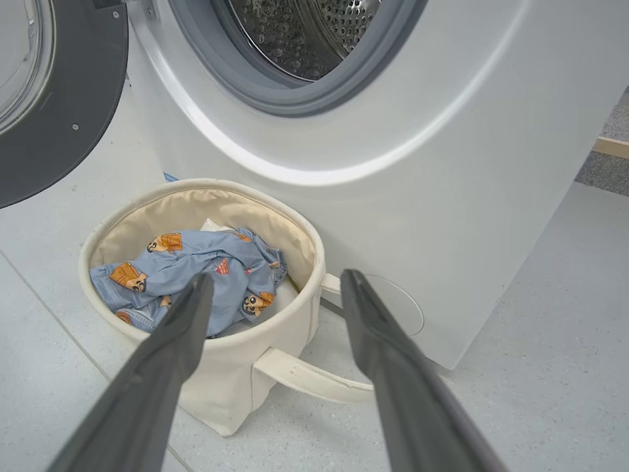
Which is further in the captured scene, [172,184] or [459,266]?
[172,184]

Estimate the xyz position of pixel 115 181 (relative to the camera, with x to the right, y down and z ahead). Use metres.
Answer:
(-0.568, -0.155, 0.855)

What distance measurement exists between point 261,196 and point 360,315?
0.363 meters

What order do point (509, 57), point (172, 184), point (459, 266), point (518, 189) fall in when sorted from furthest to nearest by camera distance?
point (172, 184)
point (459, 266)
point (518, 189)
point (509, 57)

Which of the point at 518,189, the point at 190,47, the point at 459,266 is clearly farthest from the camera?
the point at 190,47

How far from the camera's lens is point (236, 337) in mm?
253

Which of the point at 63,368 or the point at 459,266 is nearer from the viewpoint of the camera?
the point at 459,266

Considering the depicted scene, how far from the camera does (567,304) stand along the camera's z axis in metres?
0.552

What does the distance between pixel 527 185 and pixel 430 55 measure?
120 millimetres

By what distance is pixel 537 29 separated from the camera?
0.640 ft

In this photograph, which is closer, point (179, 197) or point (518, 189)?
point (518, 189)

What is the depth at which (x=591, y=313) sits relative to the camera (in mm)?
540

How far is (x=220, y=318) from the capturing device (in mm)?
345

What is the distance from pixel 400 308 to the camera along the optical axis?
411 millimetres

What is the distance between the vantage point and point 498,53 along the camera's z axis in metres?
0.214

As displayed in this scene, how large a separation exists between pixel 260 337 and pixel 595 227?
29.59 inches

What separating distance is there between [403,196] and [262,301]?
189 mm

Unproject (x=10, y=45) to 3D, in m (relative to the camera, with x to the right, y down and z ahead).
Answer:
(-0.322, -0.204, 0.291)

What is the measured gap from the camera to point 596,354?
1.600 ft

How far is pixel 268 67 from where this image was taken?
406 millimetres

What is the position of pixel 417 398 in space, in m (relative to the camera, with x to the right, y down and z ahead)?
(0.021, 0.033, 0.068)

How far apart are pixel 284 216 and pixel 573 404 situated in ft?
1.451

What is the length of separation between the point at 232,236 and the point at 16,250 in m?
0.627
